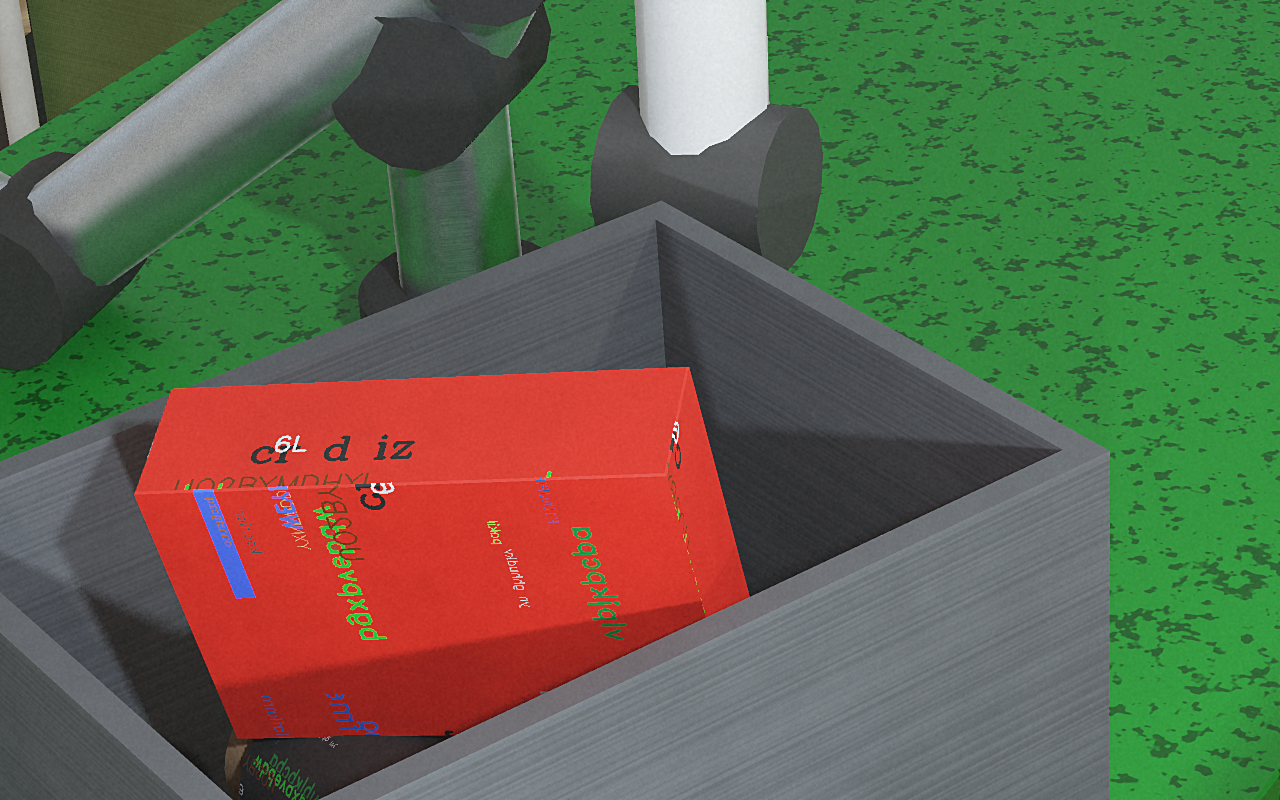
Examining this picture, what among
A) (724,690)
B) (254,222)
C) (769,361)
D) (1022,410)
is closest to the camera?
(724,690)

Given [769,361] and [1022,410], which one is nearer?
[1022,410]

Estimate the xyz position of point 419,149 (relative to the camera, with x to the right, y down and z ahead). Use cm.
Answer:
(-11.7, -13.3, 186.4)

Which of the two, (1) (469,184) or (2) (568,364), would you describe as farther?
(1) (469,184)

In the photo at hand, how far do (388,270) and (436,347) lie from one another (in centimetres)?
42.5

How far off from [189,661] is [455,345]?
181 mm

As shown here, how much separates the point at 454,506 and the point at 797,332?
26.1cm

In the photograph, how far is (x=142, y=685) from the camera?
1525mm

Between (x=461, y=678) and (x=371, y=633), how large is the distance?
4.1 cm

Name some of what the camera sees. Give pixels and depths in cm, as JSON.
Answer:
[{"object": "box", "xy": [433, 540], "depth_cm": 134.2}]

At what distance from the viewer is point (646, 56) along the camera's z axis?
1661mm

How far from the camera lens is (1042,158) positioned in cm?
211.7

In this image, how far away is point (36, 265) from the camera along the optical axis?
6.302ft

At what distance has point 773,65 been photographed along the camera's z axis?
225.5cm

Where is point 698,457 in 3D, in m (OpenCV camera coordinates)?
(0.022, 0.022, 1.348)

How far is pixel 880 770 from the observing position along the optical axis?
139.3 centimetres

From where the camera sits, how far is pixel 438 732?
1.423 metres

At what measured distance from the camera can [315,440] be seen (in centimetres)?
135.0
